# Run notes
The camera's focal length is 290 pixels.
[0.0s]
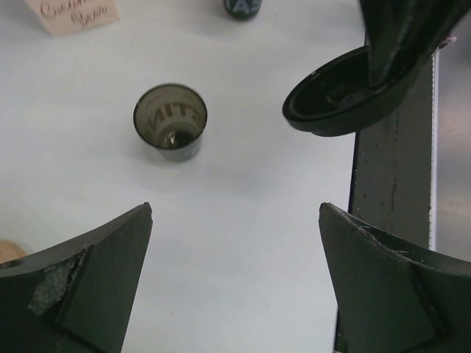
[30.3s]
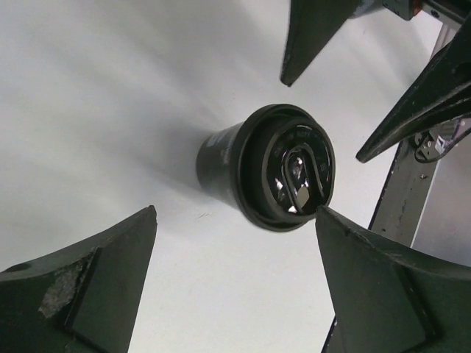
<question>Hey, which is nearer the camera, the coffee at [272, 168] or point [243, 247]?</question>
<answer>The coffee at [272, 168].</answer>
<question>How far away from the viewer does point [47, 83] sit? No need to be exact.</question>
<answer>8 inches.</answer>
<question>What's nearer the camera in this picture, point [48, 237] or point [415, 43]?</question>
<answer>Point [48, 237].</answer>
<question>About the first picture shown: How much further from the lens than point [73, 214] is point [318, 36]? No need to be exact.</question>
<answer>4 inches.</answer>
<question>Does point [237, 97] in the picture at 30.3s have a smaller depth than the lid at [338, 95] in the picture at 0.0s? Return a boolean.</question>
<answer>False</answer>
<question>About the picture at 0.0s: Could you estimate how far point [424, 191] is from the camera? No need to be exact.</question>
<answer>17 inches.</answer>
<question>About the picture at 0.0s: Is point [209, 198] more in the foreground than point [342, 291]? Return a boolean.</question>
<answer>False</answer>
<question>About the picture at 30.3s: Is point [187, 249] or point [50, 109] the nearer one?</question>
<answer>Point [50, 109].</answer>
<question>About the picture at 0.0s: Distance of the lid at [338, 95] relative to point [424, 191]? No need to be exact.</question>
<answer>13 inches.</answer>
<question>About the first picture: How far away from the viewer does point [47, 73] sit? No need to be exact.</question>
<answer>18 inches.</answer>
